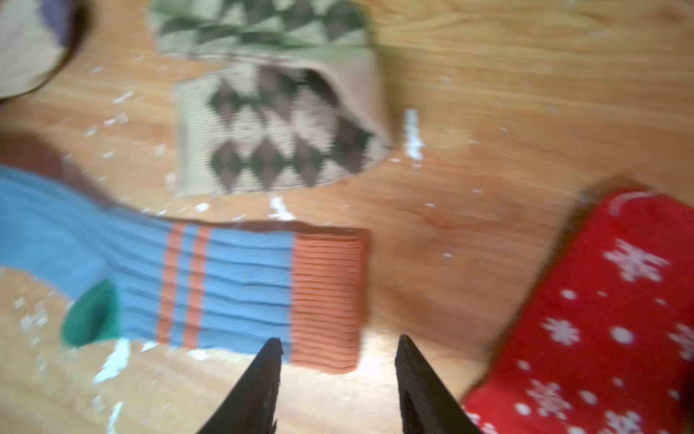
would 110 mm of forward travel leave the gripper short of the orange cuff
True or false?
False.
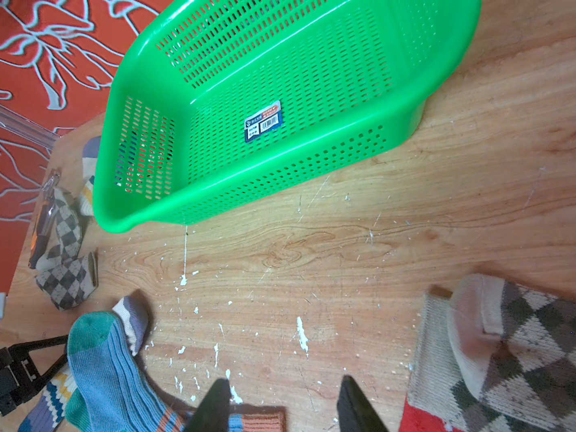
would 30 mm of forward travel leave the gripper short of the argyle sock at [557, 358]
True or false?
True.
